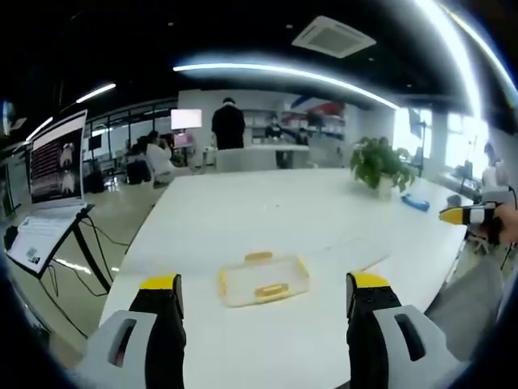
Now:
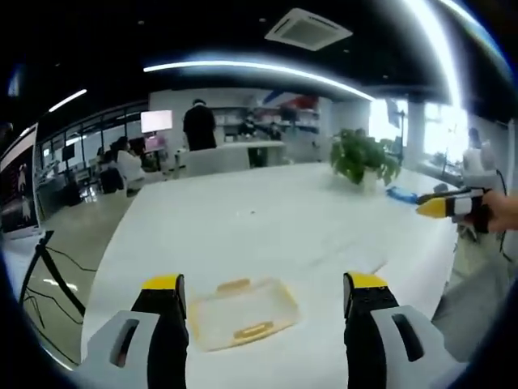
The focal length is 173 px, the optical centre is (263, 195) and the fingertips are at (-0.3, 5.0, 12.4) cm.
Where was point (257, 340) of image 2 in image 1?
[274, 301]
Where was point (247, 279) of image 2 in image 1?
[270, 252]
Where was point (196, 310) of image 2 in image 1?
[225, 274]
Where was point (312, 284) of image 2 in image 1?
[323, 263]
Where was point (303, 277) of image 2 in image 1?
[316, 257]
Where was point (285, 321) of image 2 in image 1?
[299, 287]
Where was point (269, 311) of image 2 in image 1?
[287, 277]
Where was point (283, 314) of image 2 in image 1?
[298, 280]
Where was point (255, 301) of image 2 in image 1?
[275, 269]
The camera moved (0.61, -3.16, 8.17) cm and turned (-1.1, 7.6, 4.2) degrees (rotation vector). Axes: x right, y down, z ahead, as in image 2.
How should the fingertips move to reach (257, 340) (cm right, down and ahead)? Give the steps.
In image 1: (274, 301)
Lens distortion: too large to triangulate
Depth by eye ≈ 18.6 cm
Right of the camera ≈ -0.9 cm
Down from the camera ≈ 21.3 cm
From the fingertips = (right, down, depth) − fingertips = (-0.9, 21.3, 18.6) − (-0.3, 5.0, 12.4) = (-0.6, 16.3, 6.2) cm
Between the fingers? no
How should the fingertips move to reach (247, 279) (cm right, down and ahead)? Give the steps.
In image 1: (270, 252)
Lens distortion: too large to triangulate
Depth by eye ≈ 27.7 cm
Right of the camera ≈ -2.9 cm
Down from the camera ≈ 14.7 cm
From the fingertips = (right, down, depth) − fingertips = (-2.9, 14.7, 27.7) − (-0.3, 5.0, 12.4) = (-2.6, 9.7, 15.3) cm
Between the fingers? no
